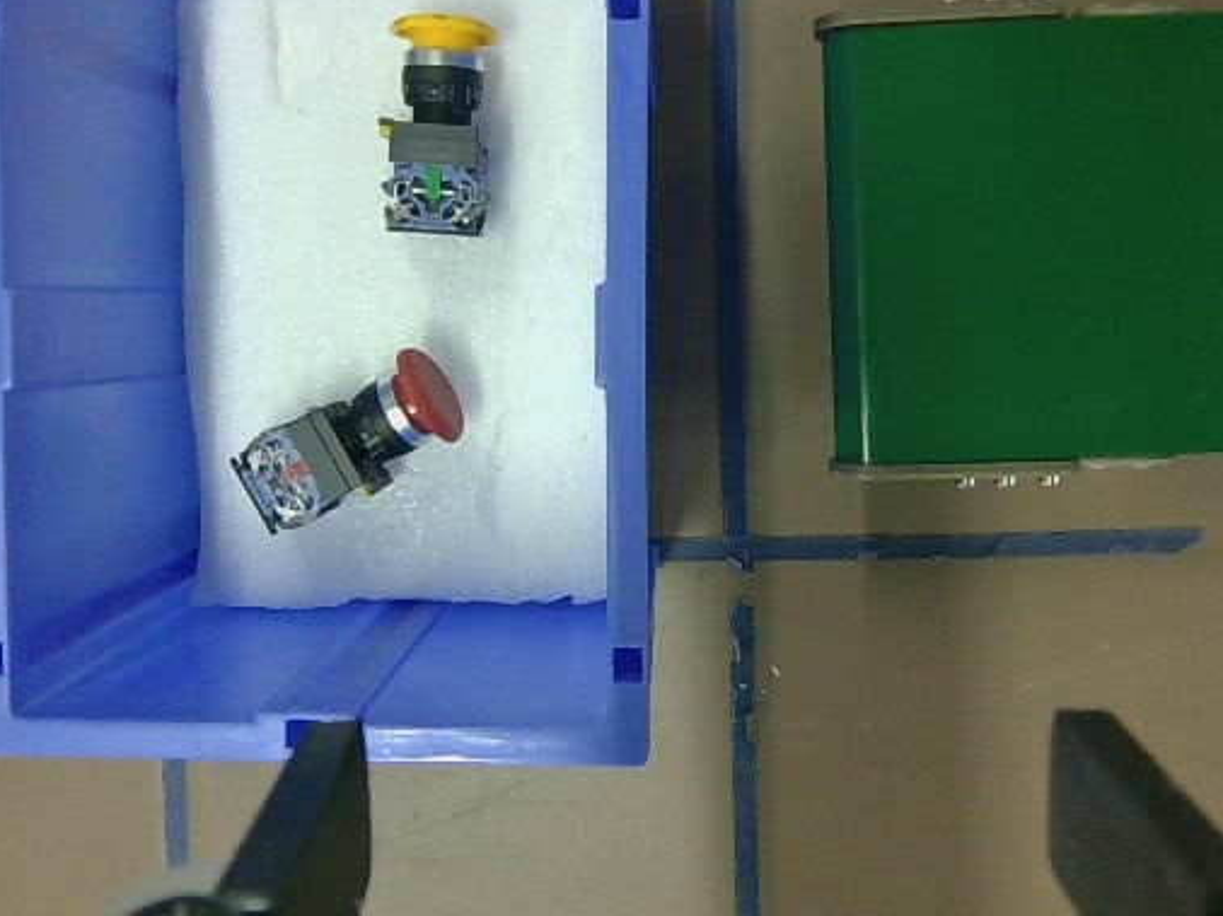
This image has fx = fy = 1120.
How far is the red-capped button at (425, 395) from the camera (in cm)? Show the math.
Real size ≈ 3.7 cm
Edges: (399, 354), (453, 440)
Apparent size = √((453 − 399)² + (440 − 354)²) = 102 px
Distance from the camera = focal length × real size / apparent size = 1120 × 3.7 / 102 = 40.6 cm
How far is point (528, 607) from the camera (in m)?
0.43
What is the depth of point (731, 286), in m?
0.46
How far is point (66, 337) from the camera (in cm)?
36.3
